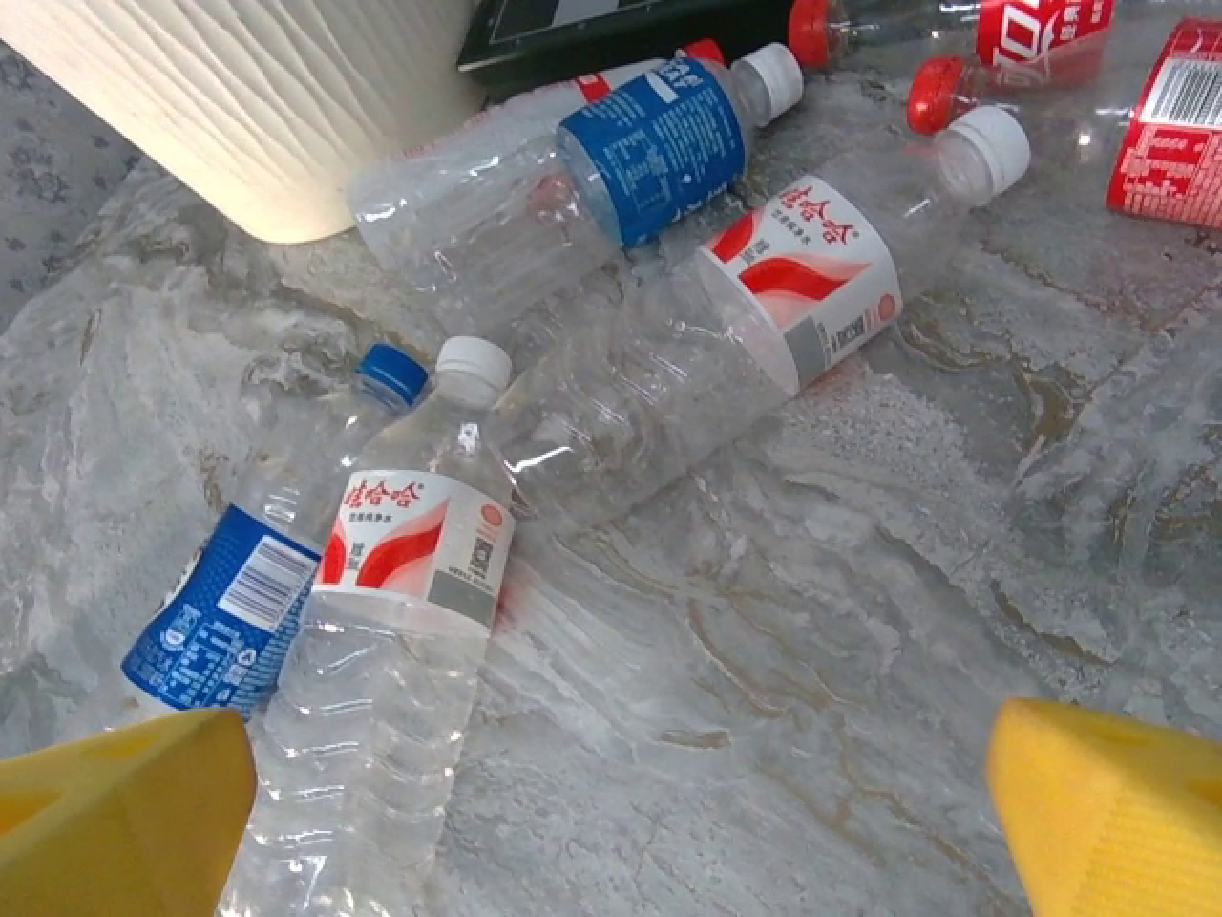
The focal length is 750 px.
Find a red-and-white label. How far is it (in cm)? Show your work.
Pixel: (1169, 163)
Edge pixels: (1164, 50), (1164, 218)
Apparent span = 218 − 50 = 168 px
Real span ≈ 5.4 cm
Distance from the camera = focal length × real span ÷ apparent span = 750 × 5.4 ÷ 168 = 24.1 cm
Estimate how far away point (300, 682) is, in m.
0.255
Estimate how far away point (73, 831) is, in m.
0.065
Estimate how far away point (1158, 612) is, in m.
0.226
